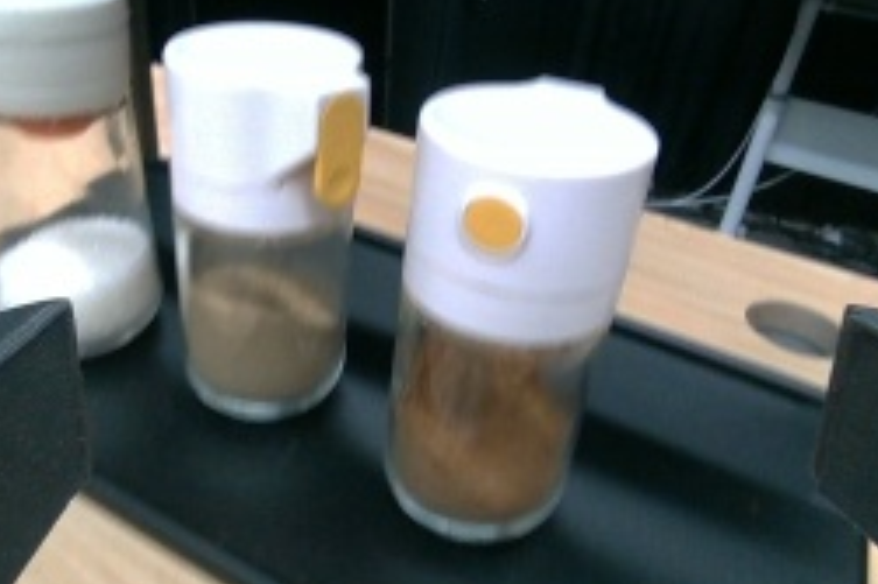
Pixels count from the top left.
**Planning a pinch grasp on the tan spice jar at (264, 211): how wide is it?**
5.4 centimeters.

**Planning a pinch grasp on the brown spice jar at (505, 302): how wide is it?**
5.4 centimeters.

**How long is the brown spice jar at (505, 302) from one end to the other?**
13.7 centimeters.

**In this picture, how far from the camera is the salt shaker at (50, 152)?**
25.2 centimeters.

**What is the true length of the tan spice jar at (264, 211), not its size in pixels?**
13.7 centimeters.

